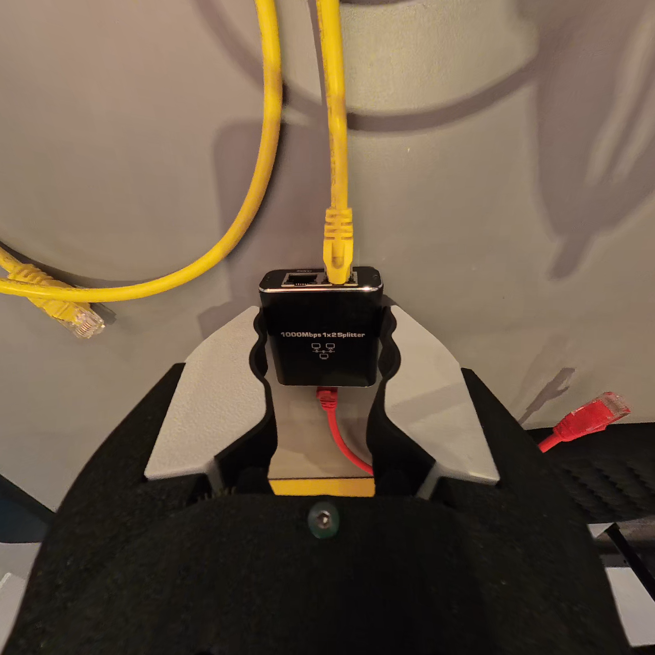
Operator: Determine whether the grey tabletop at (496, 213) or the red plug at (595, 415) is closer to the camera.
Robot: grey tabletop
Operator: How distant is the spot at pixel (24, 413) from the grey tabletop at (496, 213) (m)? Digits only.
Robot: 0.310
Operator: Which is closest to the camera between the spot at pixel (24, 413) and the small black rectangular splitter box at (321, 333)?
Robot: small black rectangular splitter box at (321, 333)
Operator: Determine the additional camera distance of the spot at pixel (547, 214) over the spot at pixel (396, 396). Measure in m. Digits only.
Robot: 0.038
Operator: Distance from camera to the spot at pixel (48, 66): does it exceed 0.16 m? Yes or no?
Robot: no
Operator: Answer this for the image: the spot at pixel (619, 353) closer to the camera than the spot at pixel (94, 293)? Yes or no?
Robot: no
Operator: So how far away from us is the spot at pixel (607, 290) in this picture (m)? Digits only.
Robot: 0.138
